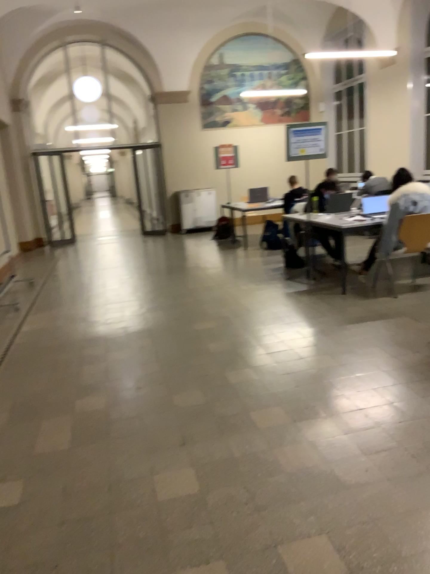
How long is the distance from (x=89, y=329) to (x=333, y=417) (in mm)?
2668

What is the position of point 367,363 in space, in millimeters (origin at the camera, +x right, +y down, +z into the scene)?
(1055, 567, 3303)

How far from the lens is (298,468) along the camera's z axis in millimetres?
2223

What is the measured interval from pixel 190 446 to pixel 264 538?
2.44ft

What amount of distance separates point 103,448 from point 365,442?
135 cm

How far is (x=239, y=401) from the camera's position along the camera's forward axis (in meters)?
2.93

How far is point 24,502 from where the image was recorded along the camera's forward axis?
216 centimetres

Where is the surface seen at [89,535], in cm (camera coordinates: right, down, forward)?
(-50, 102, 192)

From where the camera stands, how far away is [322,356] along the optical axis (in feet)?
11.5

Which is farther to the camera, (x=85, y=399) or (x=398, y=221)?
(x=398, y=221)

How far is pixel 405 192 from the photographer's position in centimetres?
481

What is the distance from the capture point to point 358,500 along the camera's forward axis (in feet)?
6.51

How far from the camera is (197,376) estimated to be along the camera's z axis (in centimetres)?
335

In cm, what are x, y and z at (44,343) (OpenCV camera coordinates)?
(-151, 56, 429)

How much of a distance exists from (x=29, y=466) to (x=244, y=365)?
158cm

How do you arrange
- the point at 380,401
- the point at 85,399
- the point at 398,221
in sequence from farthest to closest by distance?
the point at 398,221 > the point at 85,399 > the point at 380,401

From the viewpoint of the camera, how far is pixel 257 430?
2.57m

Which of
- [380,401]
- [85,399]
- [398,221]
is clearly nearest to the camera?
[380,401]

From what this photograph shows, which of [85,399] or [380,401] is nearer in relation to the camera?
[380,401]

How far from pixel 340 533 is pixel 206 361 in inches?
75.0

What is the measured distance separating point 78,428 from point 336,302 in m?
2.88

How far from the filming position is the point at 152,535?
1.88 meters
